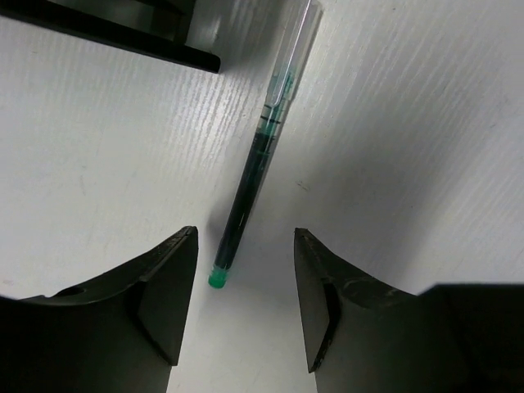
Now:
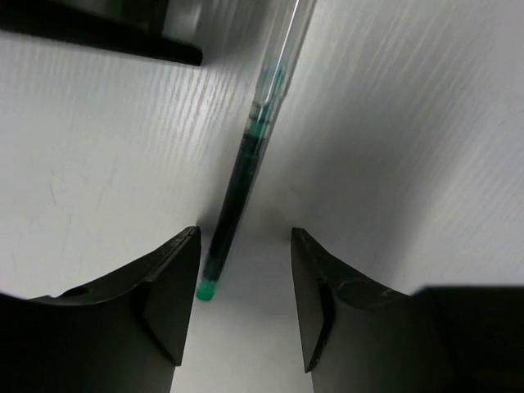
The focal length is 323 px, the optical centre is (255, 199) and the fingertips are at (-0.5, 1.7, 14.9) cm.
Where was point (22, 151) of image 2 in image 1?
[57, 144]
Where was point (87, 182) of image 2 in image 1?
[114, 175]
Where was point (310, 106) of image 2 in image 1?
[316, 108]
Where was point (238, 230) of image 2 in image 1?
[249, 222]
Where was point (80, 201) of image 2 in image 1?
[107, 193]
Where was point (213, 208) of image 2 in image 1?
[226, 200]
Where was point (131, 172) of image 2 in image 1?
[153, 167]
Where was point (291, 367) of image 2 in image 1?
[298, 359]
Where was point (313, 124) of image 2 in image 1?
[320, 125]
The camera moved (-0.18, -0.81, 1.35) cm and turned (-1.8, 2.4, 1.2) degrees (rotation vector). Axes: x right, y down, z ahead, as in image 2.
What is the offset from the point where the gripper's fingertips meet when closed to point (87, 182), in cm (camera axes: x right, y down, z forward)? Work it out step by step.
Same point in image 1: (114, 175)
Lens distortion: small
Without the rotation = (114, 175) rotated by (1.8, -2.4, -1.2) degrees = (97, 167)
Shift in y = 167 − 182 = -15 px
Pixels from centre = 167 − 199 = -32 px
Depth = (focal length × move down − pixels from centre × move ahead) ÷ shift = (323 × (-0.81) − (-32) × 1.35) ÷ (-15) = (-261.63 − (-43.2)) ÷ (-15) = -218.43 ÷ (-15) = 14.6 cm
Right of the camera = (x − centre x) × depth ÷ focal length = (87 − 255) × 14.6 ÷ 323 = -7.6 cm
Down from the camera = (y − centre y) × depth ÷ focal length = (182 − 199) × 14.6 ÷ 323 = -0.8 cm
Offset = (right, down, depth) − fingertips = (-7.6, -0.8, 14.6) − (-0.5, 1.7, 14.9) = (-7.1, -2.5, -0.3) cm
Is that point where the fingertips would close? no
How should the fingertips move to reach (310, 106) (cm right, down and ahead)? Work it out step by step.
Same point in image 1: (316, 108)
Lens distortion: small
Without the rotation = (316, 108) rotated by (1.8, -2.4, -1.2) degrees = (301, 96)
Shift in y = 96 − 106 = -10 px
Pixels from centre = 96 − 199 = -103 px
Depth = (focal length × move down − pixels from centre × move ahead) ÷ shift = (323 × (-0.81) − (-103) × 1.35) ÷ (-10) = (-261.63 − (-139.05)) ÷ (-10) = -122.58 ÷ (-10) = 12.3 cm
Right of the camera = (x − centre x) × depth ÷ focal length = (310 − 255) × 12.3 ÷ 323 = 2.1 cm
Down from the camera = (y − centre y) × depth ÷ focal length = (106 − 199) × 12.3 ÷ 323 = -3.5 cm
Offset = (right, down, depth) − fingertips = (2.1, -3.5, 12.3) − (-0.5, 1.7, 14.9) = (2.6, -5.2, -2.6) cm
Is that point where the fingertips would close? no
